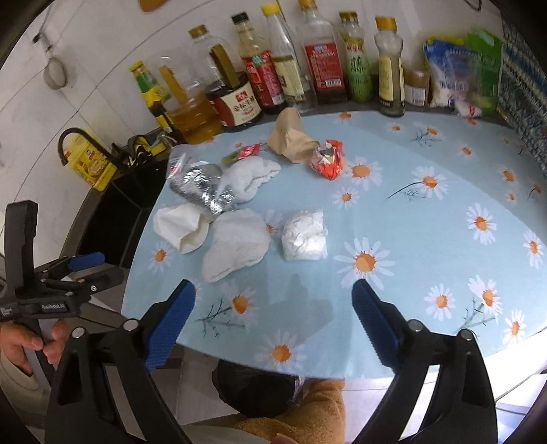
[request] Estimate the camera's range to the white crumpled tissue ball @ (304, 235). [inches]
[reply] ~8.3 inches.
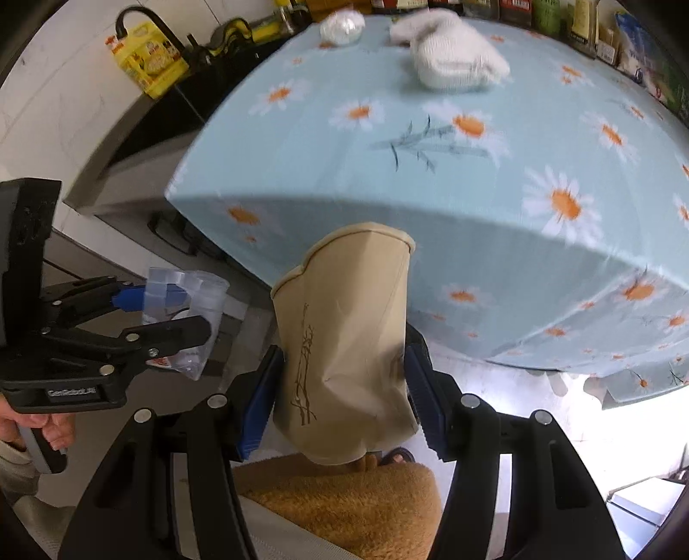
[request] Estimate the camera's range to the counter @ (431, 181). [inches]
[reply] ~4.8 inches.
